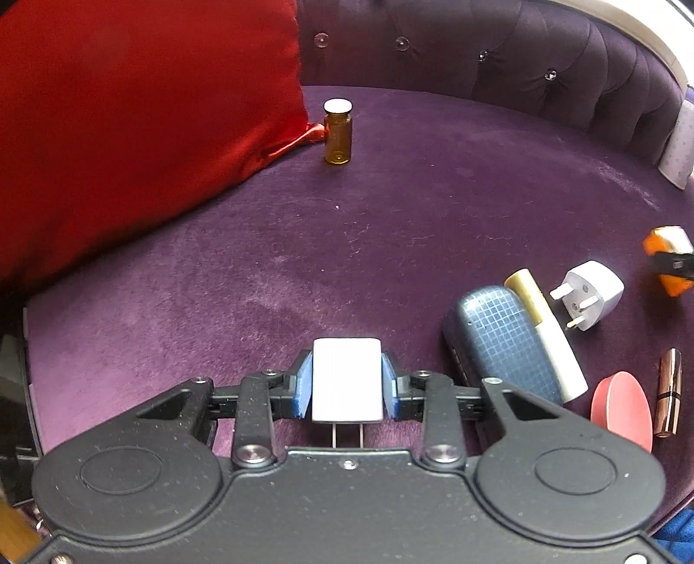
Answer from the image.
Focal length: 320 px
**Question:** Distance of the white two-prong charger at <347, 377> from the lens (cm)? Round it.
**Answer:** 14

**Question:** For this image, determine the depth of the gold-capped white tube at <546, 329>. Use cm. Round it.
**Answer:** 16

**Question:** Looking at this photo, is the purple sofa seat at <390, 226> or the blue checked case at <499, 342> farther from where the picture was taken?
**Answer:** purple sofa seat

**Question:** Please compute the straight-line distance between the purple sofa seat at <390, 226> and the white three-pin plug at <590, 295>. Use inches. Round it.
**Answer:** 6

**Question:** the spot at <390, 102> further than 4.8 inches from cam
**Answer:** yes

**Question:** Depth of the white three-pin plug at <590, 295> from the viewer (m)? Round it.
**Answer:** 0.17

